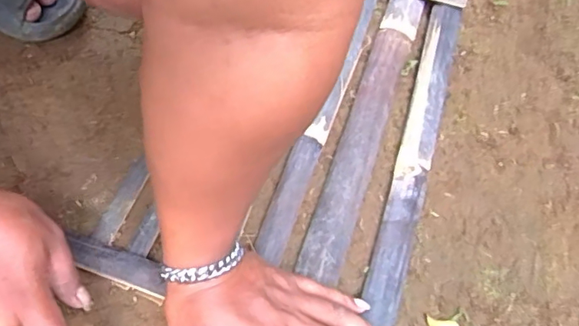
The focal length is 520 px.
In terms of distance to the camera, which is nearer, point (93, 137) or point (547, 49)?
point (93, 137)

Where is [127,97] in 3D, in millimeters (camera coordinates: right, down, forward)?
(-176, -71, 553)

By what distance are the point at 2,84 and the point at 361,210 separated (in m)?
0.398

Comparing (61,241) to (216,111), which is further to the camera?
(61,241)

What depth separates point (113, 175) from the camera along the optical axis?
0.485 metres

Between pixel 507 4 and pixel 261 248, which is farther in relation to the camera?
pixel 507 4

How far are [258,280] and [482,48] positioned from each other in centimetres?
43.4

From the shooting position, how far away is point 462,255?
1.626 feet

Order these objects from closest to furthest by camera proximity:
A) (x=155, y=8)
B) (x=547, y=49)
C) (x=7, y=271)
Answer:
(x=155, y=8), (x=7, y=271), (x=547, y=49)

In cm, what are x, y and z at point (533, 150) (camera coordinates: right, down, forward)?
(24.5, -1.0, 58.8)

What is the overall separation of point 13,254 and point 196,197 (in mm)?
138

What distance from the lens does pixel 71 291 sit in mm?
360

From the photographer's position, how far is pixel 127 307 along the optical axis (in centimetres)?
41.3

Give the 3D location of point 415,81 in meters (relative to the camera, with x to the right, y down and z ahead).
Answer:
(0.134, -0.088, 0.619)

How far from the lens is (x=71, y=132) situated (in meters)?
0.510

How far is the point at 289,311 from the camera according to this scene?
1.230ft

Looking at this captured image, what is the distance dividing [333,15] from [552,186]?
0.423 m

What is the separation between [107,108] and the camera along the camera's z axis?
21.25 inches

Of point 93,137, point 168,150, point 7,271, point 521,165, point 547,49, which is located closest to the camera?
point 168,150

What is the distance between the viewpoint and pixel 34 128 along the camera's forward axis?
0.505 meters

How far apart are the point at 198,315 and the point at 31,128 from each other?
289 mm

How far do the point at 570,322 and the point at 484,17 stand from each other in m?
0.392

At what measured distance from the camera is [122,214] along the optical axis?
0.460m
